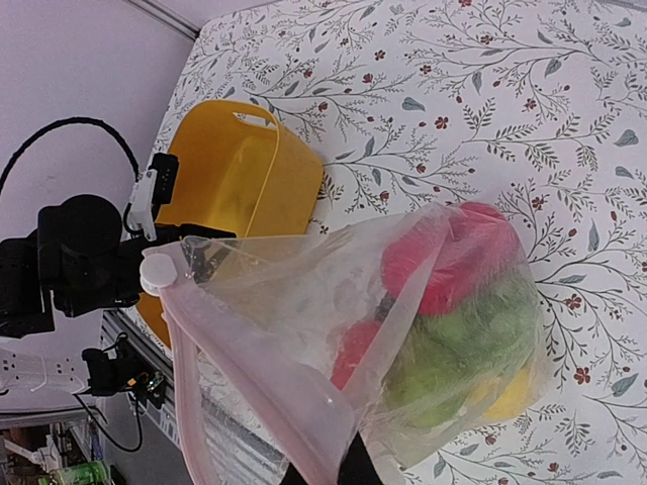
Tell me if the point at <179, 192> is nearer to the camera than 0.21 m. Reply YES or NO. NO
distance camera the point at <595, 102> Measured from the camera, the point at <595, 102> is 0.274 m away.
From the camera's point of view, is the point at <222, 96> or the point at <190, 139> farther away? Between the point at <222, 96> and the point at <190, 139>, the one that lies farther from the camera is the point at <222, 96>.
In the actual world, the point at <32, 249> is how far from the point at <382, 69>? The estimated distance from the point at <382, 69> to the point at <32, 249> is 0.452 m.
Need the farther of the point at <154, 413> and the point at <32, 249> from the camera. In terms of distance to the camera, between the point at <154, 413> and the point at <32, 249> the larger belongs to the point at <154, 413>.
